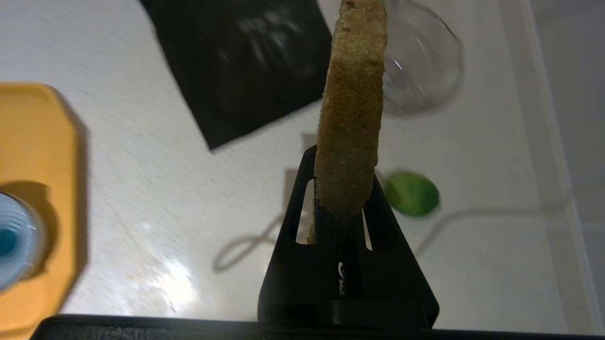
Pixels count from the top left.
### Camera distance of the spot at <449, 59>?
The estimated depth of the spot at <449, 59> from the camera is 48.2 centimeters.

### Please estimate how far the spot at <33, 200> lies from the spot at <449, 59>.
Between the spot at <33, 200> and the spot at <449, 59>, the distance is 60.9 centimeters.

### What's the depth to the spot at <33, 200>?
The spot at <33, 200> lies at roughly 36.1 centimeters from the camera.

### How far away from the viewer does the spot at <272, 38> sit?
The distance between the lens and the spot at <272, 38> is 47.0 centimeters.

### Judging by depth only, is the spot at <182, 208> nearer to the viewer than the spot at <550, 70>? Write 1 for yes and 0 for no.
1

